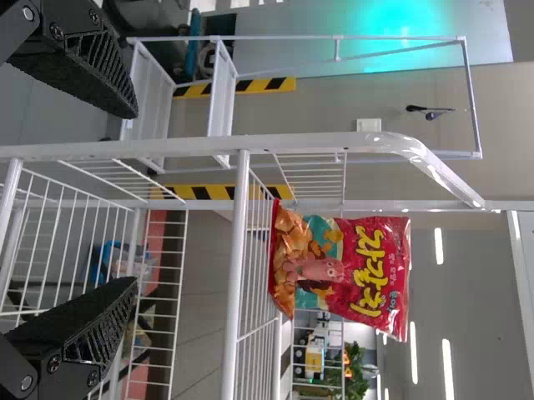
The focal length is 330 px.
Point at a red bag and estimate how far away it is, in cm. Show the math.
Pixel: (342, 267)
Edges: (271, 262), (407, 279)
Size in pixels = √((407 - 271)² + (279 - 262)²) = 137 px
Actual size ≈ 19.9 cm
Depth = focal length · actual size / size in pixels = 330 · 19.9 / 137 = 47.9 cm
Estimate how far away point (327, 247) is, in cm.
47.7
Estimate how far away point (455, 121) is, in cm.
154.8
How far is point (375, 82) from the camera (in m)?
1.70
